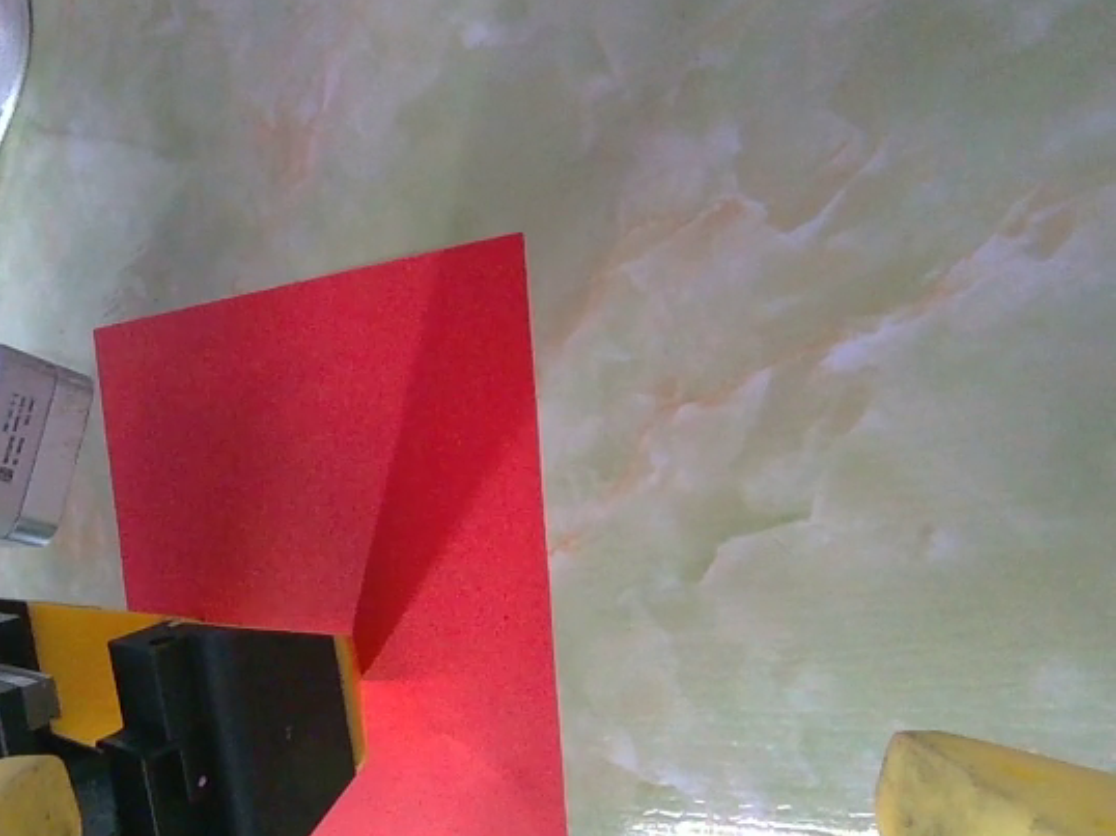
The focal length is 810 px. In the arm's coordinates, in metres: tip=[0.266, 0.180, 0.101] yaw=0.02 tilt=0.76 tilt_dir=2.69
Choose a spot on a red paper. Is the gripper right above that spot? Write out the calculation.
Red paper: at (324, 442)
Going straight down, the gripper lands at: (759, 602)
Offset right in the image ≈ -0.124 m
Offset up in the image ≈ 0.027 m
Image right, in the arm's axes = (cos(yaw), sin(yaw)) = (cos(0.02), sin(0.02)) = (1.000, 0.020)
Image up, in the arm's axes = (-sin(yaw), cos(yaw)) = (-0.020, 1.000)
Move = offset right · image right + offset up · image up = -0.124 · (1.000, 0.020) + 0.027 · (-0.020, 1.000) = (-0.125, 0.025) m
Goal = tip + move = (0.266, 0.180) + (-0.125, 0.025) = (0.141, 0.205) m
Length of the move = √((-0.125)² + 0.025²) = 0.127 m
Lined up (within 0.02 m)? 0.127 ≥ 0.02, so no
